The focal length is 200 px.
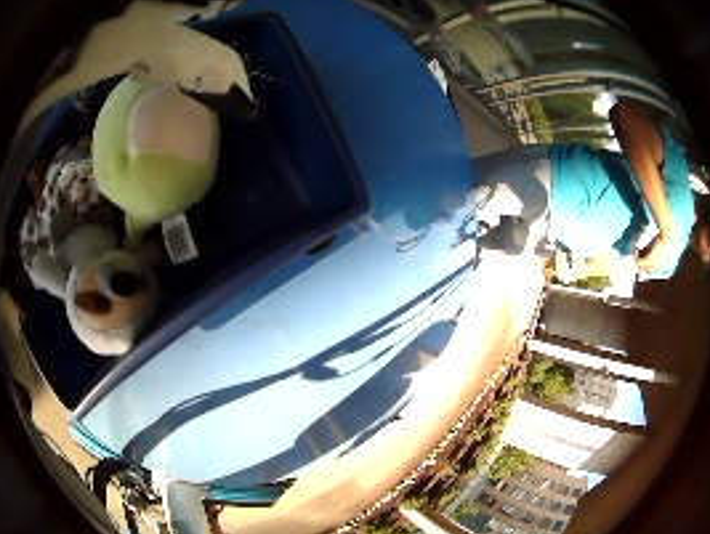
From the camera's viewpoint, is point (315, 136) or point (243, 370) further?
point (243, 370)

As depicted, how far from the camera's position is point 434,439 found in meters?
2.703

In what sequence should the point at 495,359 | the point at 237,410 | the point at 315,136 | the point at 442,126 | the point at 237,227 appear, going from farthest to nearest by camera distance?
the point at 495,359 > the point at 442,126 > the point at 237,410 > the point at 237,227 > the point at 315,136

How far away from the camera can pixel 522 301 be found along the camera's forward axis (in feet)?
13.295

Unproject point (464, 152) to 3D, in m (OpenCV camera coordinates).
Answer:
(0.297, -0.308, 0.455)

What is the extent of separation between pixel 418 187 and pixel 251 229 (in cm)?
31.0

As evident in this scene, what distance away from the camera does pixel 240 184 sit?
0.192m

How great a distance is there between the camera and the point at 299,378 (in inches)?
10.97

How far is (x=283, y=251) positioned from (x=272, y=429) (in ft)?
1.051

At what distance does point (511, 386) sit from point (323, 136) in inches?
298.85

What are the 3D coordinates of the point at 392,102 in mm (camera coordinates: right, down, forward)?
(70, -303, 298)

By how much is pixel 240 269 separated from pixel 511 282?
4498mm

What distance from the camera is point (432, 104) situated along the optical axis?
14.31 inches

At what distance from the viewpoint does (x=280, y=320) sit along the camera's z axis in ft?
0.826

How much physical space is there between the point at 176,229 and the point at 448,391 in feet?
10.932

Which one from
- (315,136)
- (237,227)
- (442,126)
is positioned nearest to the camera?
(315,136)

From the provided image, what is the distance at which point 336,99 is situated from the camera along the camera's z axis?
0.239 meters

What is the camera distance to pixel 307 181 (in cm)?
20.7

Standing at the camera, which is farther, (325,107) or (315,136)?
(315,136)

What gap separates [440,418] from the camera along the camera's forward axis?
2.556m

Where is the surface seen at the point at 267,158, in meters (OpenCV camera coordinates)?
(-0.101, -0.125, 0.200)

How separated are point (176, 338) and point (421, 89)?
57.7cm

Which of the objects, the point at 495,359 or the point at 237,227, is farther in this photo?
the point at 495,359
